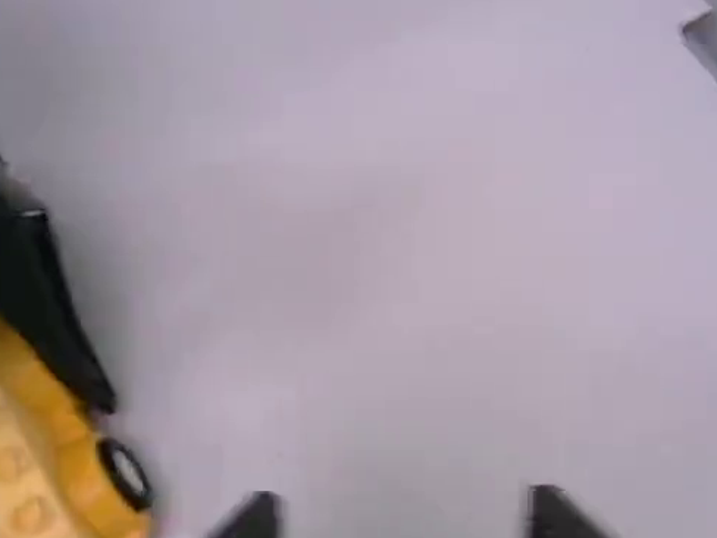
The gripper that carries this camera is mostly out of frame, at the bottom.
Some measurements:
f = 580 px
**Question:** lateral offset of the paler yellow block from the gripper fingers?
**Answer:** Should be 10.6 cm left.

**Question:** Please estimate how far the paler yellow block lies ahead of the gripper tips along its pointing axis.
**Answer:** Roughly 5.3 cm ahead of the tips.

